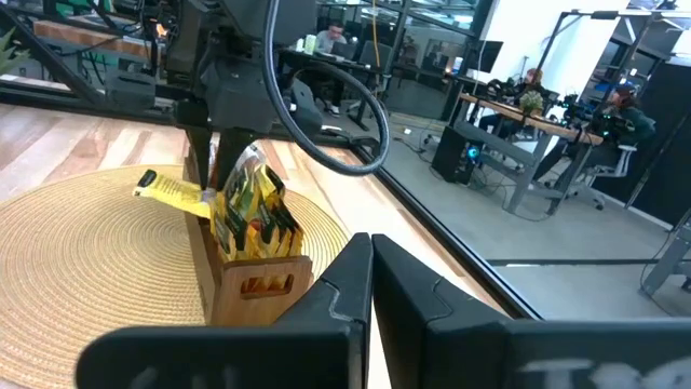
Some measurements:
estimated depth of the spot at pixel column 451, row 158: 3.54 meters
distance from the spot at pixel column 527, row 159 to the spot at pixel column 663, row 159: 2.26 meters
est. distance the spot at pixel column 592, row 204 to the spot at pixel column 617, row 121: 1.23 meters
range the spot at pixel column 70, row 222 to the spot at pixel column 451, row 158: 3.49 meters
